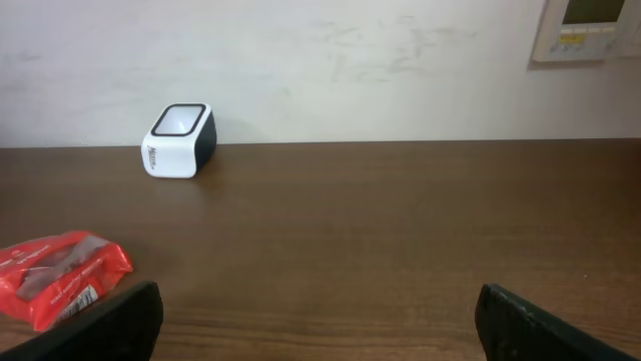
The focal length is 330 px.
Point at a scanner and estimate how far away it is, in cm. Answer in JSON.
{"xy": [180, 140], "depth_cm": 50.5}
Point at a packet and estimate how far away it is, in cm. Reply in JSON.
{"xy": [60, 276], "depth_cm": 28.5}
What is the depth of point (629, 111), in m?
0.588
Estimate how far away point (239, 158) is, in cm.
58.3
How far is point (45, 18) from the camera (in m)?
0.550
